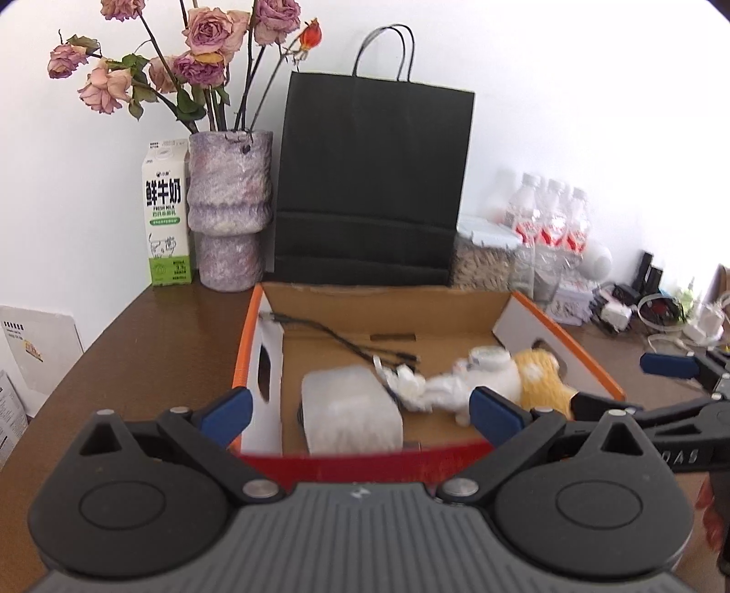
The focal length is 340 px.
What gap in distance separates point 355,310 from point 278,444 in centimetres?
19.4

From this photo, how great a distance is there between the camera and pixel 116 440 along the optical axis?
0.068 meters

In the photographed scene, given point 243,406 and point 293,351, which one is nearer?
point 243,406

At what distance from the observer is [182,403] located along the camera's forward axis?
291mm

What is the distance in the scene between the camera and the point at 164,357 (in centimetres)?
34.6

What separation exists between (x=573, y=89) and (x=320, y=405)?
69.8cm

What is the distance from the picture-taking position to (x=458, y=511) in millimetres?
52

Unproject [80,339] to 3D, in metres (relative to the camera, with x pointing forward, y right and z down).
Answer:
(0.662, -0.735, 0.088)

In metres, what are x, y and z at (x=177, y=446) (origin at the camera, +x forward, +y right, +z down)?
(0.073, -0.048, 0.036)

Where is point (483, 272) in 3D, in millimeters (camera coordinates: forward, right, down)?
(510, 191, -52)

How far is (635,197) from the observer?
56.3 centimetres

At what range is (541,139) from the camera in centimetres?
51.6

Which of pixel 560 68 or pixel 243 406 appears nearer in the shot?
pixel 243 406

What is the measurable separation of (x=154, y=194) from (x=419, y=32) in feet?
1.655

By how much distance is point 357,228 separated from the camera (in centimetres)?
47.3

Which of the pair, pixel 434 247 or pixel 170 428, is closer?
pixel 170 428

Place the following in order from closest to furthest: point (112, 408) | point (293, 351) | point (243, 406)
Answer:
point (243, 406) < point (112, 408) < point (293, 351)

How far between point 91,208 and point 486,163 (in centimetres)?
78.7

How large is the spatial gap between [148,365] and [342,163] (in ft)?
1.165

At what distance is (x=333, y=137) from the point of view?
16.43 inches

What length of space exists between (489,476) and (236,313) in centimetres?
44.2

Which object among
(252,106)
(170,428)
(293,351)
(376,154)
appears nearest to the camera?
(170,428)

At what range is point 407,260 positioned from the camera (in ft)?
1.622
